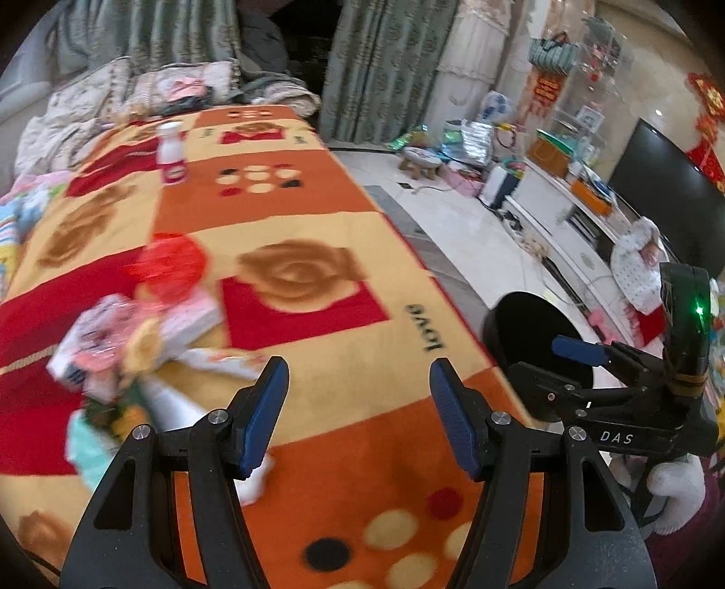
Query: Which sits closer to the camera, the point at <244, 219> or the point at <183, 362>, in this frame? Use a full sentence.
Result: Of the point at <244, 219> and the point at <183, 362>, the camera is closer to the point at <183, 362>.
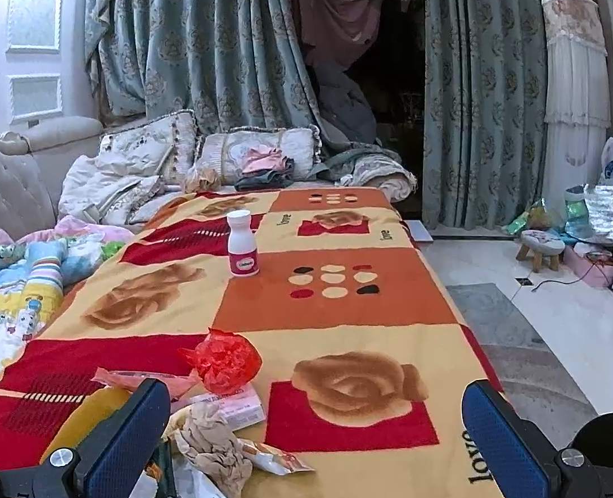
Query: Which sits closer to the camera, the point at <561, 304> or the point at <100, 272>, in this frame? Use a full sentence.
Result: Of the point at <561, 304> and the point at <100, 272>, the camera is closer to the point at <100, 272>.
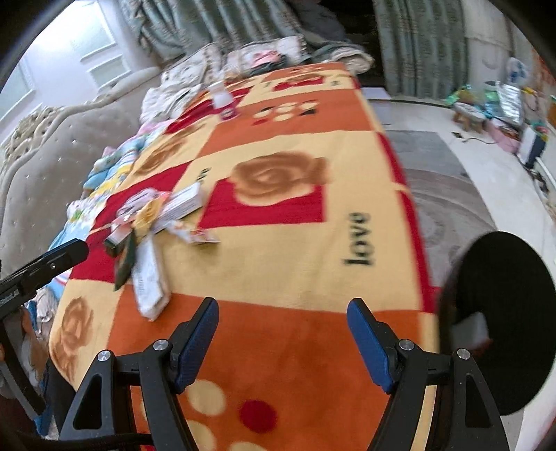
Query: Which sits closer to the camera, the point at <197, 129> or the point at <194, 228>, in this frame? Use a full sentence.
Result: Of the point at <197, 129> and the point at <194, 228>, the camera is closer to the point at <194, 228>.
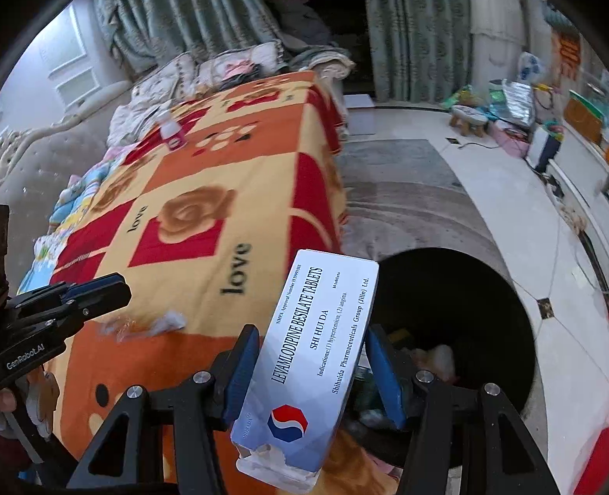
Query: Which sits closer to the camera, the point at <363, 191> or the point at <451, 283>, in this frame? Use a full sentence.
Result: Of the point at <363, 191> and the point at <451, 283>, the camera is closer to the point at <451, 283>.
